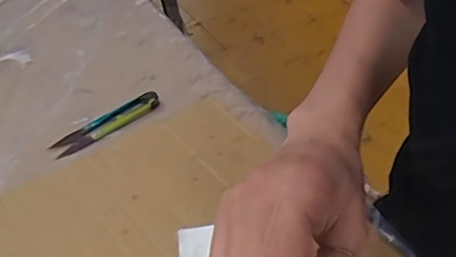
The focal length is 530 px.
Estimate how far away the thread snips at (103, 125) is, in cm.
46.6
